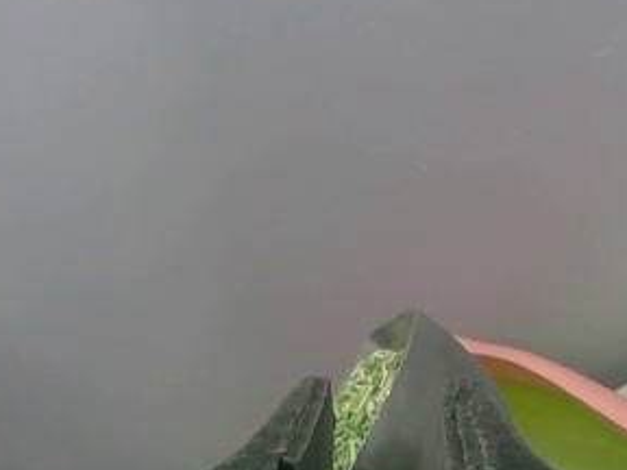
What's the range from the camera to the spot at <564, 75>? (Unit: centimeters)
63.4 cm
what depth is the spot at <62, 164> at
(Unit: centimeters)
71.4 cm
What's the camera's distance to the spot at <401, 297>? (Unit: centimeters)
73.1 cm
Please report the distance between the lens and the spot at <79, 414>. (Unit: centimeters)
82.5 cm
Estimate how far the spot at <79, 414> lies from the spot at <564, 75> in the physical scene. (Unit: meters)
0.533 m
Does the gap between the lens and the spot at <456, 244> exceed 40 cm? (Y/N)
Y
